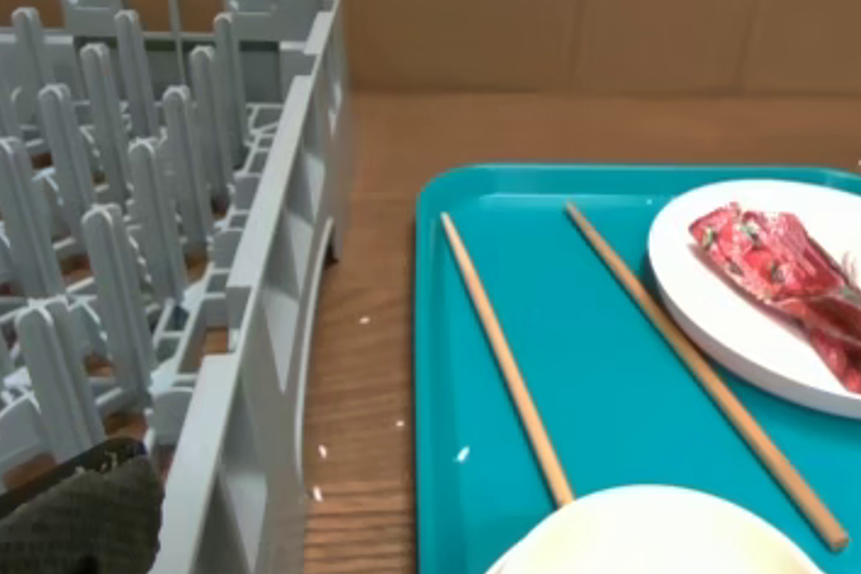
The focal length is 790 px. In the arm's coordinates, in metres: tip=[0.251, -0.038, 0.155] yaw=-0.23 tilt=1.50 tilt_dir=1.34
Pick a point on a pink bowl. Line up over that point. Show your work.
Pink bowl: pixel (660, 567)
Spot straight below the gripper: below the image
Gap right in the image ≈ 0.047 m
Gap up in the image ≈ 0.079 m
Image right, in the arm's axes = (cos(yaw), sin(yaw)) = (cos(-0.23), sin(-0.23)) = (0.974, -0.228)
Image up, in the arm's axes = (-sin(yaw), cos(yaw)) = (0.228, 0.974)
Move = gap right × image right + gap up × image up = 0.047 × (0.974, -0.228) + 0.079 × (0.228, 0.974) = (0.064, 0.066) m
Target = tip + move = (0.251, -0.038) + (0.064, 0.066) = (0.315, 0.028) m
Length of the move = √(0.064² + 0.066²) = 0.092 m
Lined up to begin with (within 0.02 m)? 0.092 ≥ 0.02, so no
